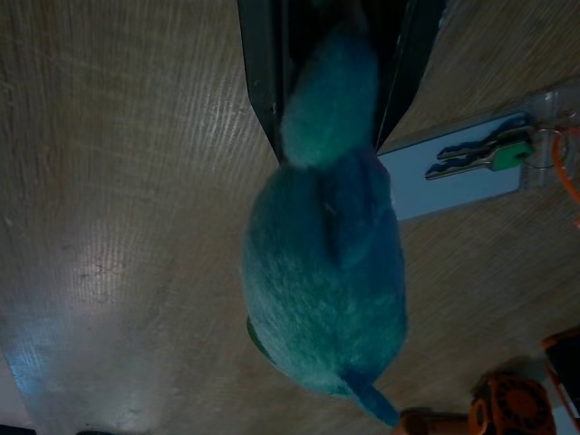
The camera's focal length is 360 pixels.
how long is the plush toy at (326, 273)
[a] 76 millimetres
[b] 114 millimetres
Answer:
[a]
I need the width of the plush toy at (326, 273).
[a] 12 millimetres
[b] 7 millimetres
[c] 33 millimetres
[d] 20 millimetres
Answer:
[c]
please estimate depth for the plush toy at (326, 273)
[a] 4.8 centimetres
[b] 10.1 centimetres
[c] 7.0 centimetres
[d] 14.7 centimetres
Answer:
[c]
